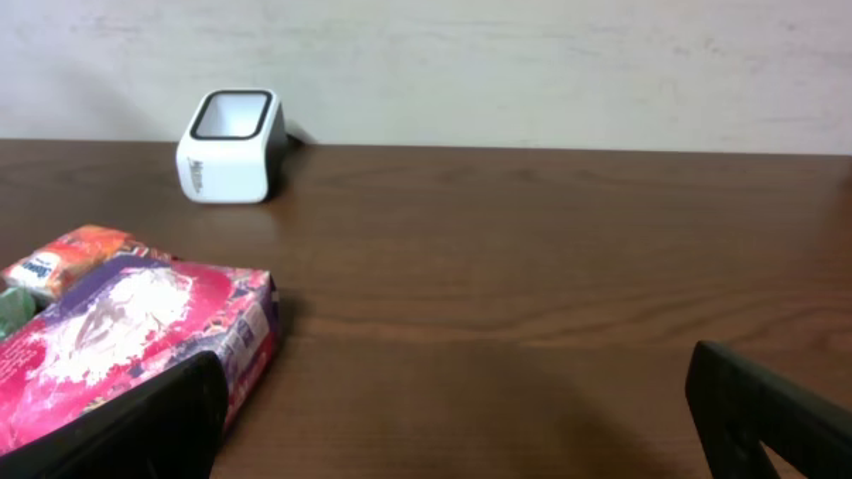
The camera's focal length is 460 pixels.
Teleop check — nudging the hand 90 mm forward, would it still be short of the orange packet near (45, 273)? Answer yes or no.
yes
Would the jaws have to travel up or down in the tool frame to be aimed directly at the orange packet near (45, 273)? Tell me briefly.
Move the gripper down.
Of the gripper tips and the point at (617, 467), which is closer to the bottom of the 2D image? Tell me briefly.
The point at (617, 467) is closer to the bottom edge than the gripper tips.
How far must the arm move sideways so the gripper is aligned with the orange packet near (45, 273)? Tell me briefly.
288 mm left, roughly.
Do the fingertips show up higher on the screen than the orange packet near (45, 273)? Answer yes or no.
No.
